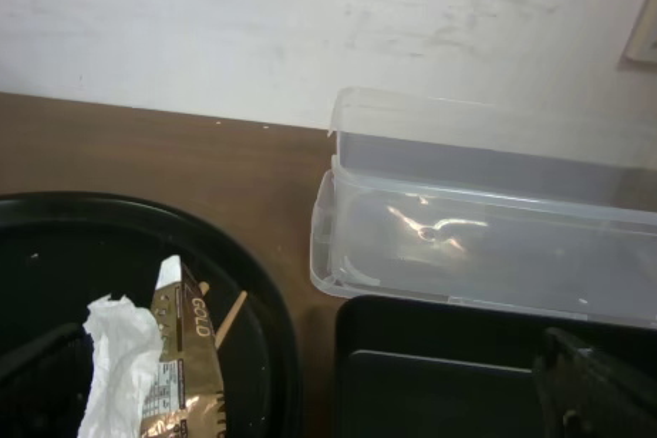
fingertip-to-white napkin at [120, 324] distance:
160 millimeters
lateral correction for the shallow black tray at [16, 258]:
left
the gold-brown wrapper depth along approach from the fingertips:
83 millimeters
fingertips to the shallow black tray at [16, 258] along approach axis:
222 millimeters
L/R offset from the jaws to the gold-brown wrapper:
left 61 millimeters
